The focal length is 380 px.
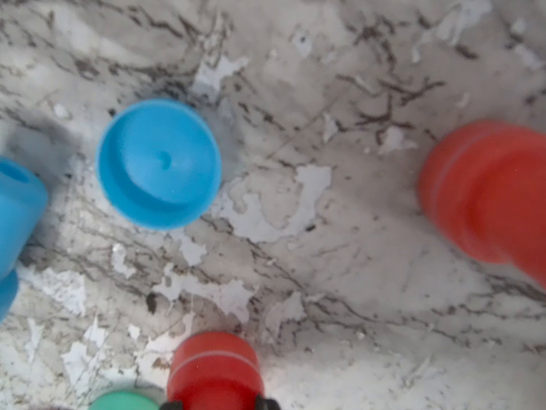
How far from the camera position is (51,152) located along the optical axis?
7.9 cm

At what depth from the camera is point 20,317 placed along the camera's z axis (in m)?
0.09

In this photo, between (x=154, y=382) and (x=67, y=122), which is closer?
(x=67, y=122)

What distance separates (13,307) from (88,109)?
5.7 centimetres

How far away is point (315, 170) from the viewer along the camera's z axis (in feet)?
0.30

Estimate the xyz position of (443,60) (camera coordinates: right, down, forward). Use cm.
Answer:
(3.5, -2.8, 8.8)

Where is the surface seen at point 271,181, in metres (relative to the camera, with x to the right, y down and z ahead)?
(-0.001, -0.005, 0.091)

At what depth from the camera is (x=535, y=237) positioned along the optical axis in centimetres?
7.4

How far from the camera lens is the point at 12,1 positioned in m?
0.07

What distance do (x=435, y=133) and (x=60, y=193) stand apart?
88mm

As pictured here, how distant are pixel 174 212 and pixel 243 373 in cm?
4.1

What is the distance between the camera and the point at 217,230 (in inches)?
3.68

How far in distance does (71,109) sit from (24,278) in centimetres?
4.5

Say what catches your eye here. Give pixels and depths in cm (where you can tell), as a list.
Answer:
- red stamp (213, 366)
- tabletop (340, 22): 8.1 cm

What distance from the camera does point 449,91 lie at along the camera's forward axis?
0.09 metres

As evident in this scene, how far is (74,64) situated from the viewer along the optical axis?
2.90 inches

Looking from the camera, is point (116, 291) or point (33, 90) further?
point (116, 291)
